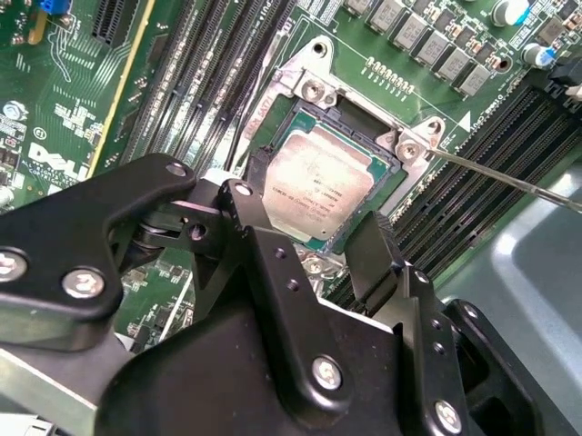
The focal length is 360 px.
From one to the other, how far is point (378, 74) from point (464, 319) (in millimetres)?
91

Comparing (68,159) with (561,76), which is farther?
(68,159)

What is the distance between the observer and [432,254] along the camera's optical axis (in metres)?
0.177

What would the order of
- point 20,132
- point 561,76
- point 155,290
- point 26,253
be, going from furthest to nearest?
point 155,290
point 20,132
point 561,76
point 26,253

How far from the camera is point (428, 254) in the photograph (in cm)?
17.7

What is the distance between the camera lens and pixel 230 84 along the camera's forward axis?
0.450 feet

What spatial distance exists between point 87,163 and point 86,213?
0.312ft

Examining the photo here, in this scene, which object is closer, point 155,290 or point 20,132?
point 20,132

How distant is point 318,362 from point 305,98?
99mm

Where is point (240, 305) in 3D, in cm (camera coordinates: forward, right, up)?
(7.7, -1.1, -1.9)

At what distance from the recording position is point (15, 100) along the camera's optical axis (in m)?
0.142

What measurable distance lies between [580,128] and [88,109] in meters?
0.198

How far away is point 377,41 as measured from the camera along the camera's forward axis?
130mm

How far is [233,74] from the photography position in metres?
0.135

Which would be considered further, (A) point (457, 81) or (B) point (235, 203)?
(A) point (457, 81)

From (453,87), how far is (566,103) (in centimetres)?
3.9

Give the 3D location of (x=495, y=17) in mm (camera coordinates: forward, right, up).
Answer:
(124, 72, 69)

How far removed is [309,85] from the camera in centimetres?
13.1

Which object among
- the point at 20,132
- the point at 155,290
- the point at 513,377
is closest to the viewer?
the point at 513,377

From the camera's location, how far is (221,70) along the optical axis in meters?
0.135

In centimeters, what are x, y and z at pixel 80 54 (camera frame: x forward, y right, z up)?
(13.4, -7.9, 6.0)

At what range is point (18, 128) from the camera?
14.8 cm
